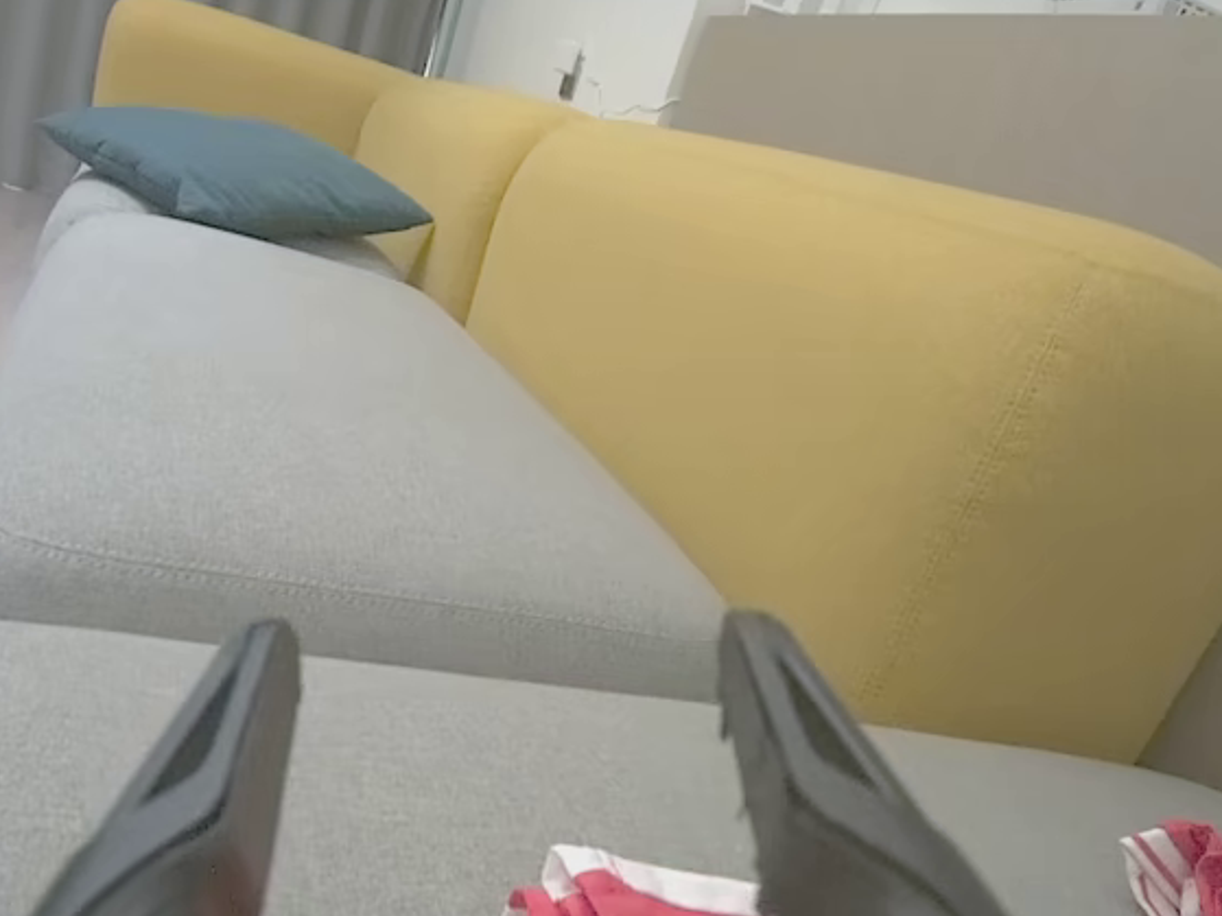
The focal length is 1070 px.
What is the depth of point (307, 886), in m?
0.327
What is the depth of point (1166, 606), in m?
0.763
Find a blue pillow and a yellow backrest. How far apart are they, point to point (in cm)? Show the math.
Blue pillow: at (228, 169), depth ≈ 162.4 cm
Yellow backrest: at (897, 420), depth ≈ 74.4 cm
Difference in the image plane ≈ 84.8 cm
Depth difference = 162.4 − 74.4 = 88.0 cm
Straight-line distance = √(difference in the image plane² + depth difference²) = √(84.8² + 88.0²) = 122.2 cm
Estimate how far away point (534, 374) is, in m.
1.374
